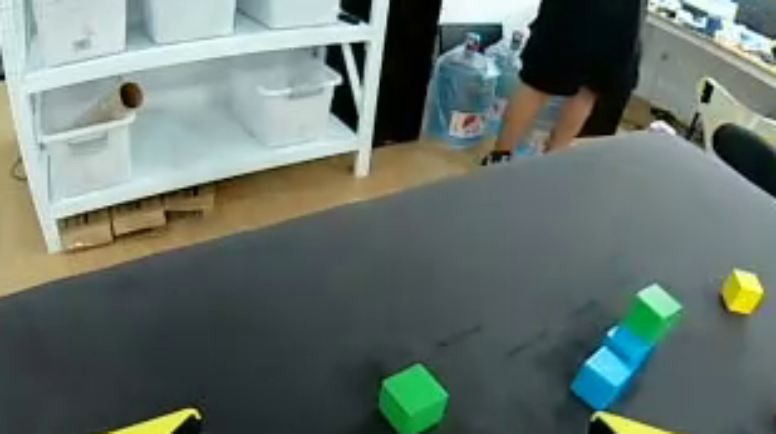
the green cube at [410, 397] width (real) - 4 cm.
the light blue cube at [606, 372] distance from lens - 33 cm.
